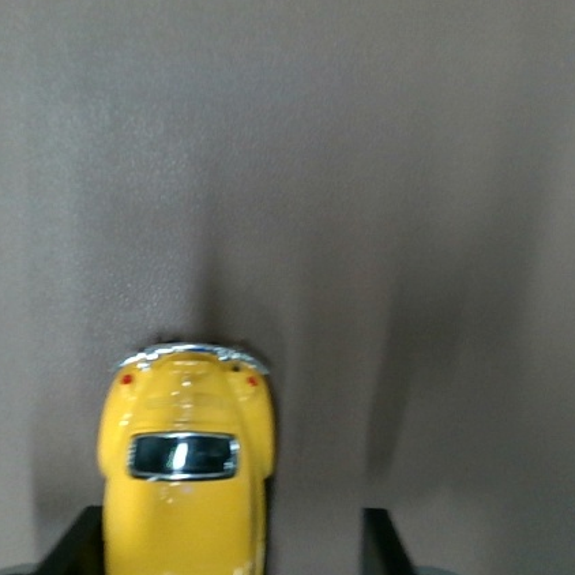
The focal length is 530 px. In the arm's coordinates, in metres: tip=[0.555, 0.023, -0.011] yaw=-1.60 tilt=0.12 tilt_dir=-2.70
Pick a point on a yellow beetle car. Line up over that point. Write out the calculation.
Yellow beetle car: pixel (185, 521)
Where the gripper would land: (238, 528)
Error right in the picture ≈ -0.011 m
Error up in the picture ≈ 0.026 m
Picture right, in the arm's axes = (cos(yaw), sin(yaw)) = (cos(-1.60), sin(-1.60)) = (-0.029, -1.000)
Picture up, in the arm's axes = (-sin(yaw), cos(yaw)) = (1.000, -0.029)
Move = error right × picture right + error up × picture up = -0.011 × (-0.029, -1.000) + 0.026 × (1.000, -0.029) = (0.026, 0.010) m
Goal = tip + move = (0.555, 0.023) + (0.026, 0.010) = (0.581, 0.033) m
Length of the move = √(0.026² + 0.010²) = 0.028 m
Lined up already (within 0.02 m)? 0.028 ≥ 0.02, so no
